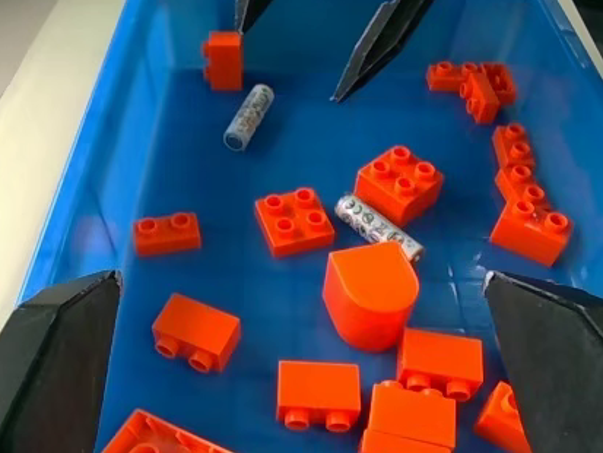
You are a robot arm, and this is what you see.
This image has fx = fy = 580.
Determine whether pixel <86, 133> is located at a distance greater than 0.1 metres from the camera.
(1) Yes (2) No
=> (1) Yes
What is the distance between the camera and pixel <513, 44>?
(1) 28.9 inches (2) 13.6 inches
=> (2) 13.6 inches
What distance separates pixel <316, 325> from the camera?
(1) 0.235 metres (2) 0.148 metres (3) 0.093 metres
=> (1) 0.235 metres
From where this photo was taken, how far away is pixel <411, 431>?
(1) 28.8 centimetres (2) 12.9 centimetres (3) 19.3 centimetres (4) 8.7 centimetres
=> (3) 19.3 centimetres
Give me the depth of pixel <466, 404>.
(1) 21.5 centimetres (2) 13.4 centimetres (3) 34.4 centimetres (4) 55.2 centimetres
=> (1) 21.5 centimetres
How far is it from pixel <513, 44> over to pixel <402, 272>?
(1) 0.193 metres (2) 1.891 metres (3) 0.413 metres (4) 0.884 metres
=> (1) 0.193 metres
